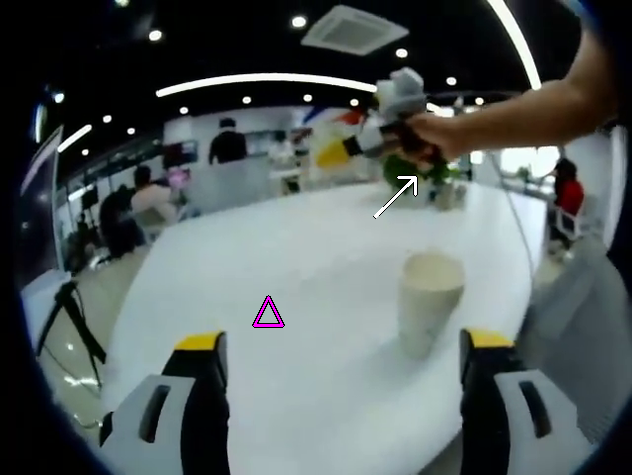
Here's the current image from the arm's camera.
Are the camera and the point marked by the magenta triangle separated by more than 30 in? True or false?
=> false
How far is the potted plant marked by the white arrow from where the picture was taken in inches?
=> 31 in or so.
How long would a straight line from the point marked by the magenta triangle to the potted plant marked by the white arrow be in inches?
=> Somewhere around 29 in.
